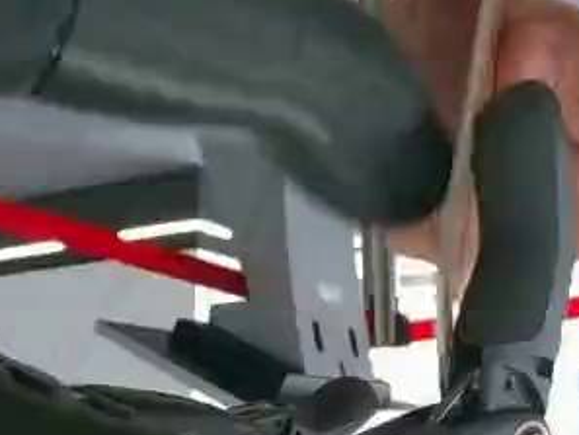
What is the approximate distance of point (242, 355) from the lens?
128.0cm

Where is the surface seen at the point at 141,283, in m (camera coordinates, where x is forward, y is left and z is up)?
(3.660, 0.583, -0.276)

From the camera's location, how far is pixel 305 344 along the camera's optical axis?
4.162 ft

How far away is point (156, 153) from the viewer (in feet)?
11.177

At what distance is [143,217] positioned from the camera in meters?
3.667

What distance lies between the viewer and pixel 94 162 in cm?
353.5

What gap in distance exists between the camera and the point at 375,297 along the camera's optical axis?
5.248 feet

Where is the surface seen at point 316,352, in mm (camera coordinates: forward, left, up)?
(1292, -45, -204)

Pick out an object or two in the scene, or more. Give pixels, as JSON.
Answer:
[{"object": "card", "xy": [474, 90]}]

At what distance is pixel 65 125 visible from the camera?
312.0 cm

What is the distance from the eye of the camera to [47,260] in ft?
12.844
